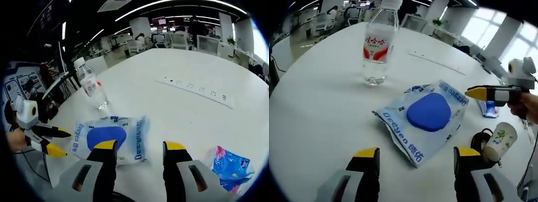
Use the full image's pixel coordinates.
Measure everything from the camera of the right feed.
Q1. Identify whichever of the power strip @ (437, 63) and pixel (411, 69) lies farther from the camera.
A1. The power strip @ (437, 63).

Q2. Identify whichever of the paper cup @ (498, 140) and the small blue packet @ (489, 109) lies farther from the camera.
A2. The small blue packet.

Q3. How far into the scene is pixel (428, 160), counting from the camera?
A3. Around 14.1 centimetres.

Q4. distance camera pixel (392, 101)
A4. Around 19.2 centimetres.

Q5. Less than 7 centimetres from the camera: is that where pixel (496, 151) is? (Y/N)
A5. N.

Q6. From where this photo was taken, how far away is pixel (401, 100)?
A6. Around 19.6 centimetres.

